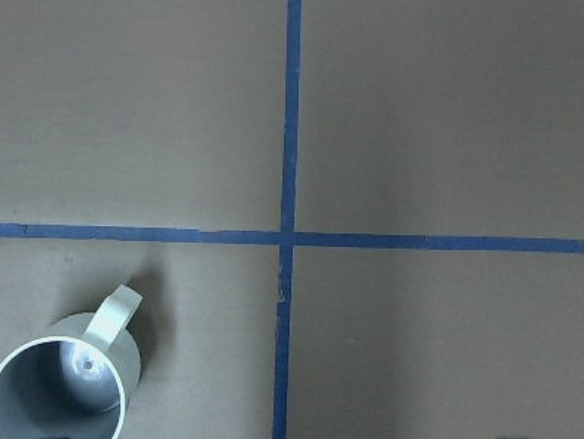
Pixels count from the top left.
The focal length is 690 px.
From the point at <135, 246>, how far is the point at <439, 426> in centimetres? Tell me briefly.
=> Roughly 26.0cm in a straight line.
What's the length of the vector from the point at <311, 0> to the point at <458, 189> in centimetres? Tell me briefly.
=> Straight line: 17.4cm.
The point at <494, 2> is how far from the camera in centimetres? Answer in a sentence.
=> It's 50.9cm away.
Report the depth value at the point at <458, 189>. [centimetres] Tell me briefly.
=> 51.4cm from the camera.
